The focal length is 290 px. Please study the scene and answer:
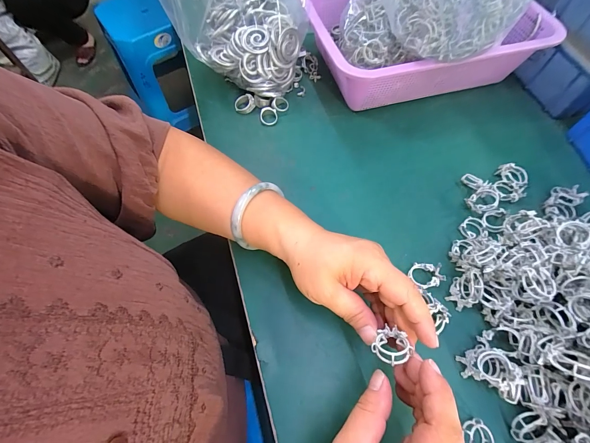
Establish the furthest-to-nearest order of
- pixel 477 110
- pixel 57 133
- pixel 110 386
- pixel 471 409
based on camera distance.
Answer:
1. pixel 477 110
2. pixel 471 409
3. pixel 57 133
4. pixel 110 386

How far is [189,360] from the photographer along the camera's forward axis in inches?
8.46

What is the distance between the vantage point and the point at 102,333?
0.165 metres

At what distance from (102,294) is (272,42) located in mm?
336

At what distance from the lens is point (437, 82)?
38.3 cm

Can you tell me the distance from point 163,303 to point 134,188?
0.109 meters

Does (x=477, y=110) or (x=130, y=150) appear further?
(x=477, y=110)

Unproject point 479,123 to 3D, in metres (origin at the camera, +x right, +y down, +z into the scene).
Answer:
(0.259, -0.138, 0.401)

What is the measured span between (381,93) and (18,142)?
355mm

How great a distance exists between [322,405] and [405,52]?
393 mm

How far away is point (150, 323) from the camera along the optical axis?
0.191 meters

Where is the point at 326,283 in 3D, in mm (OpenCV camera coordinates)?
(24, 48, 219)

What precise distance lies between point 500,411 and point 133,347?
29.1 centimetres

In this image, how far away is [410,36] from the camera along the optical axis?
318mm

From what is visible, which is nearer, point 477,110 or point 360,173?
point 360,173

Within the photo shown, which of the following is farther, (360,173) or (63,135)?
(360,173)

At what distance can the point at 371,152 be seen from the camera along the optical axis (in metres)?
0.363

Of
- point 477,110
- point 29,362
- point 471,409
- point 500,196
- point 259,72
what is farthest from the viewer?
point 477,110

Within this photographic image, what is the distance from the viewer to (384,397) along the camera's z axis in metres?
0.191

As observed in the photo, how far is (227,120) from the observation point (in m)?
0.393

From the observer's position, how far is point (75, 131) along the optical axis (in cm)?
20.6

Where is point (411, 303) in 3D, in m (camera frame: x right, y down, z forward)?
(0.081, 0.057, 0.199)

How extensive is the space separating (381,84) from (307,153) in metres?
0.118
